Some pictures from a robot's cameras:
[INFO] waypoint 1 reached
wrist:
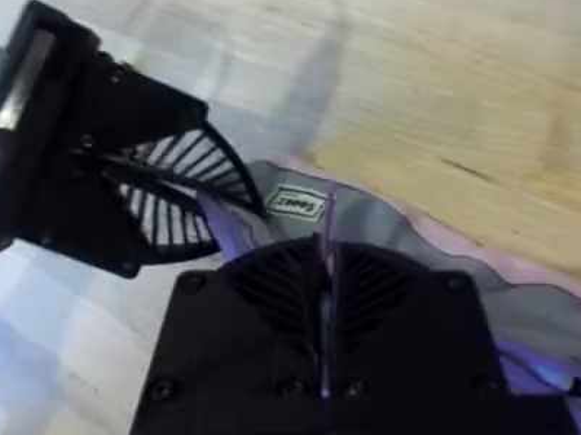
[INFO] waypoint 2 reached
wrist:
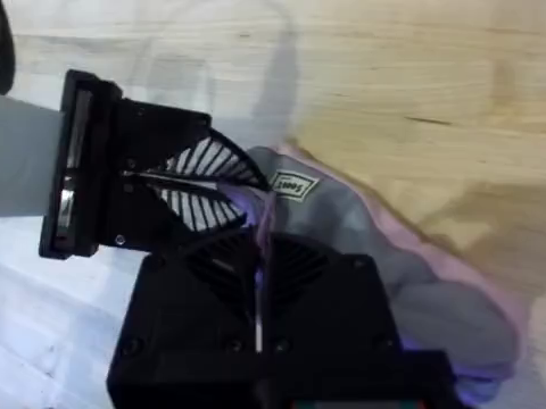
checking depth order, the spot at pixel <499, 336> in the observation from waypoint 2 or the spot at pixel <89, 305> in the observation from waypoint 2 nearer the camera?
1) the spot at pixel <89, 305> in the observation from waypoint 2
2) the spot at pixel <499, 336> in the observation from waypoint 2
2)
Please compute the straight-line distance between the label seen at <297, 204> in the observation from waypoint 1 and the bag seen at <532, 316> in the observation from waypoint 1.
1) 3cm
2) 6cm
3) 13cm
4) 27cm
3)
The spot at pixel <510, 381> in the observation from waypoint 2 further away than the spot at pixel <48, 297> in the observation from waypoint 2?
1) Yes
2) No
2)
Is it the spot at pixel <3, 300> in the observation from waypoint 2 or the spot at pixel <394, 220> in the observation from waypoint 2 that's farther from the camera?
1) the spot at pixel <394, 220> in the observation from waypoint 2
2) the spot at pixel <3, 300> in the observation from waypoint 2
2)
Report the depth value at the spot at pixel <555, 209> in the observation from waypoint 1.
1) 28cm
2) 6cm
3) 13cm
1)
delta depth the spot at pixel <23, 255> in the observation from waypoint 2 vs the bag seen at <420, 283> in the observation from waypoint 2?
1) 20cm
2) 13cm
1)
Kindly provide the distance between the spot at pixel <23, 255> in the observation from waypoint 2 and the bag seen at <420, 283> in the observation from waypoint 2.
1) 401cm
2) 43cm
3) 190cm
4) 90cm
2)
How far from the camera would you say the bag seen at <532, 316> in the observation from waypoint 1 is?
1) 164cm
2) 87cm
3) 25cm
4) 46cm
3)
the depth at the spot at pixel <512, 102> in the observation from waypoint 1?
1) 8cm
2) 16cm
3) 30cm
3)
